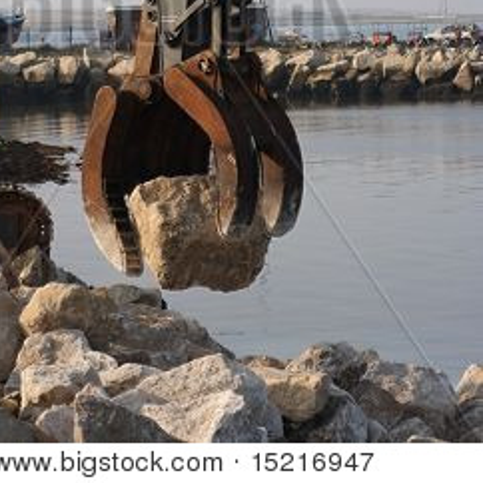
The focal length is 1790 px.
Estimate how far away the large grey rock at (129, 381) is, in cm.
940.6
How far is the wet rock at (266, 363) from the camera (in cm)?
1103.9
